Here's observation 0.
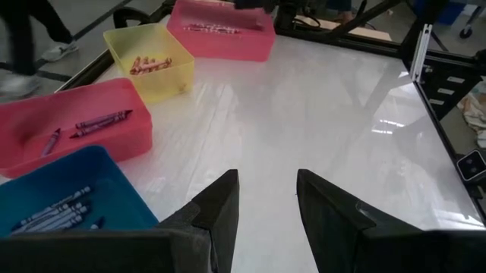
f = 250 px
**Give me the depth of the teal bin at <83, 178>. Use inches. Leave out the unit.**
12.8

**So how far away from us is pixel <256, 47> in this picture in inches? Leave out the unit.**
22.8

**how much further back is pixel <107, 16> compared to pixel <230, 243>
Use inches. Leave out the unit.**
70.8

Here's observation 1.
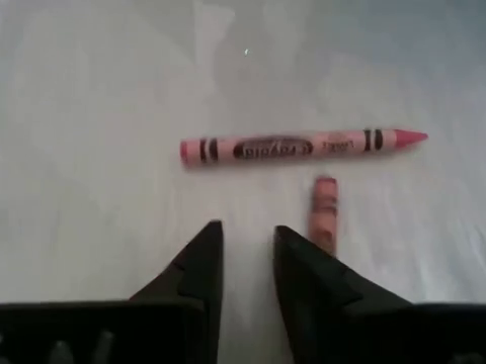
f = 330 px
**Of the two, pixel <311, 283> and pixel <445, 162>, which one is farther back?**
pixel <445, 162>

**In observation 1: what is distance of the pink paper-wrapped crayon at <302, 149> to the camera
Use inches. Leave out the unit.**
4.8

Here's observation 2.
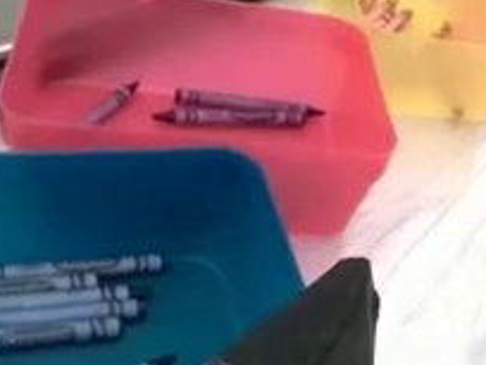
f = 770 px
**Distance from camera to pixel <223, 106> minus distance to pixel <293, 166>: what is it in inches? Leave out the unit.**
3.2

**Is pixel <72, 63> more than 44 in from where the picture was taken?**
No

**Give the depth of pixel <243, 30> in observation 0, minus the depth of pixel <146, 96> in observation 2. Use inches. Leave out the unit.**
7.7

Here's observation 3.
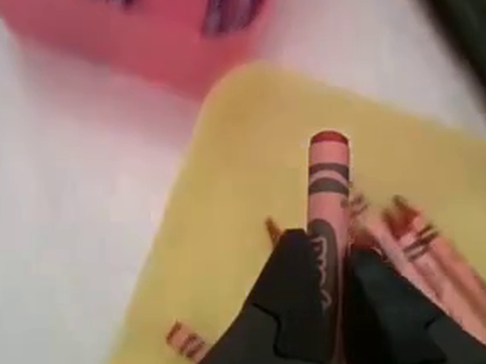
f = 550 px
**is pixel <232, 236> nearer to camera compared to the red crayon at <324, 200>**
No

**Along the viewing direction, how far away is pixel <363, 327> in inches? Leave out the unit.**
3.1

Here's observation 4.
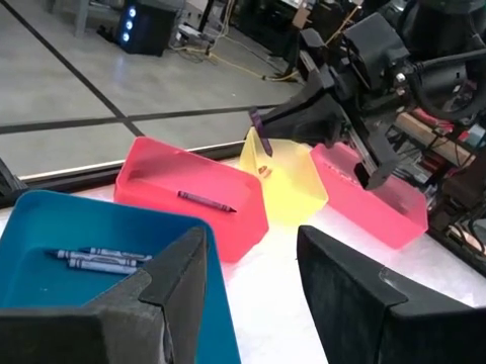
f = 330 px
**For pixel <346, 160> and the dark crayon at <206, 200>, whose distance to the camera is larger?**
pixel <346, 160>

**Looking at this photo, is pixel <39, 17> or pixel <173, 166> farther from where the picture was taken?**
pixel <39, 17>

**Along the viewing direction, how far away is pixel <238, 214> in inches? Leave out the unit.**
19.2

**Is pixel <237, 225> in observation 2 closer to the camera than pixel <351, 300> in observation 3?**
No

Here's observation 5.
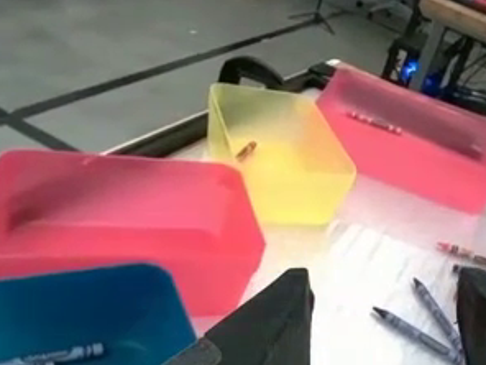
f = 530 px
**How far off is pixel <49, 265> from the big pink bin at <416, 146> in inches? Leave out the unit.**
17.0

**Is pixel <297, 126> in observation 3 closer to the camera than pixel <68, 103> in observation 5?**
Yes

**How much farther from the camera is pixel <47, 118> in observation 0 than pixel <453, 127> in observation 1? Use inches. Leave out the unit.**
9.4

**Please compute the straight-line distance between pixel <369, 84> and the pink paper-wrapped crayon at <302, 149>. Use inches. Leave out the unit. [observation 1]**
2.0

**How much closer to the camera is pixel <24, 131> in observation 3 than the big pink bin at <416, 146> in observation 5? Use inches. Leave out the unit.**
15.6

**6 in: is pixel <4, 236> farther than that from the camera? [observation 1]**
No

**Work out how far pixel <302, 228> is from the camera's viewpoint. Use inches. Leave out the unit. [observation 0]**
13.4

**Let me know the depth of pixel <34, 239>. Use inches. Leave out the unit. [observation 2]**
14.2

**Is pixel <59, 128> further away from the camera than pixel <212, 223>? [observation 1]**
Yes

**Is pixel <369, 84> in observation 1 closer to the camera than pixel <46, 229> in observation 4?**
Yes

